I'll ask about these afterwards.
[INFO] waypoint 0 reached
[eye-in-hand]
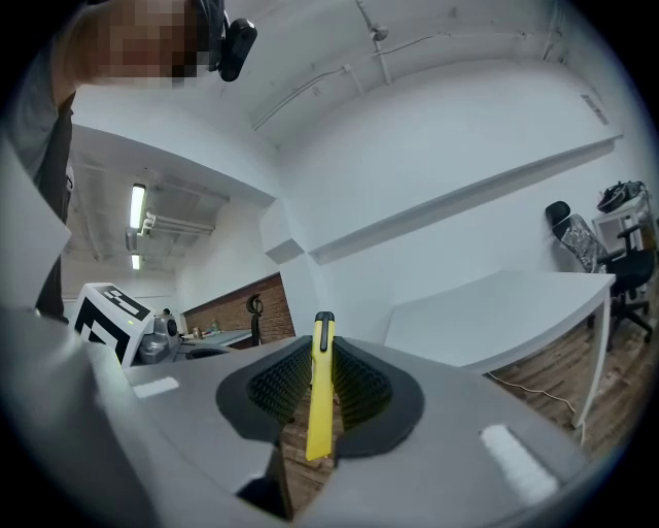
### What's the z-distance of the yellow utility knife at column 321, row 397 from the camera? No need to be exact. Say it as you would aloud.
Eight centimetres

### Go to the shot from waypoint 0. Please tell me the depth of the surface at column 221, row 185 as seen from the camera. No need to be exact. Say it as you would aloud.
One hundred sixteen centimetres

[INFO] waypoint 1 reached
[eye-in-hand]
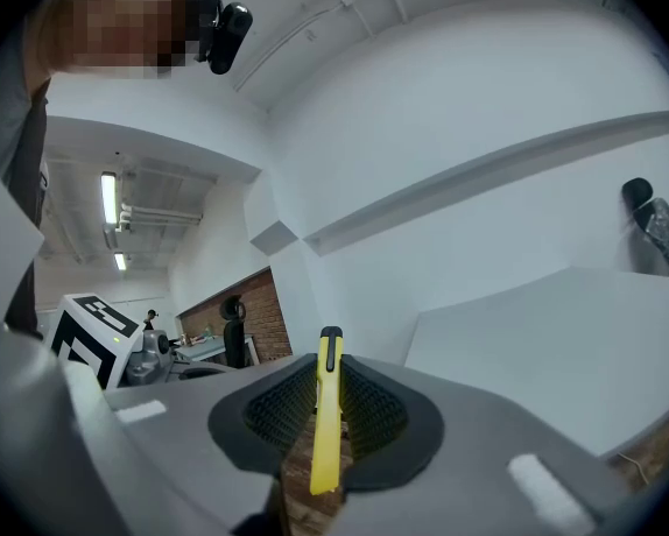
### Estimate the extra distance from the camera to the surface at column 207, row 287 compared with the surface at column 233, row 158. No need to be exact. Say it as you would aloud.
One hundred thirty-four centimetres

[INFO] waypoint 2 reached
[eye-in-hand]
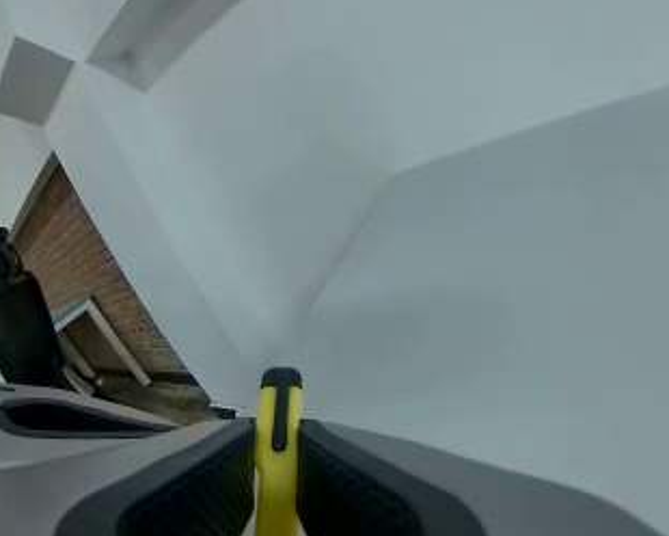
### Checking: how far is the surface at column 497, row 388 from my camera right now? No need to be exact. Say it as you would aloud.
Seventeen centimetres

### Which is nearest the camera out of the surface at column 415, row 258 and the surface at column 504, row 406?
The surface at column 504, row 406

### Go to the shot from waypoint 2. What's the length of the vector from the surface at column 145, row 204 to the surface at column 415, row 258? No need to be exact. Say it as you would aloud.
Eighty-four centimetres

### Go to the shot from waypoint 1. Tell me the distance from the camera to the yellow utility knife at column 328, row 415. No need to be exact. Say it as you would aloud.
Nine centimetres

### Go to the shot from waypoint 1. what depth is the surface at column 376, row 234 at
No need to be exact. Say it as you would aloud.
One hundred fourteen centimetres

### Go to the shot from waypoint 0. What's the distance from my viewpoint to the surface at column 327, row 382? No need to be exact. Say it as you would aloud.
Nine centimetres

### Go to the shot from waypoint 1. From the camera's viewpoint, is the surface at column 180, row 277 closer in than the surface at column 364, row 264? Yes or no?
No

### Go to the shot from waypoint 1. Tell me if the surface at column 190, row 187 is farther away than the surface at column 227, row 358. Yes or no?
Yes

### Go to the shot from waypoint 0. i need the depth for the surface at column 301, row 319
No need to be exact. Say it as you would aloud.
One hundred fifty-one centimetres

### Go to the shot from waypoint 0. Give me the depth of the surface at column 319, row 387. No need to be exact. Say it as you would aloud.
Nine centimetres

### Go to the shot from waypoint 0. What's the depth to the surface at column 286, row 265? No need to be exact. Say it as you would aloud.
One hundred sixty-two centimetres

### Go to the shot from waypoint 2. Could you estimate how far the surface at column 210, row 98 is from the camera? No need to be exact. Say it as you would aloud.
Eighty-one centimetres

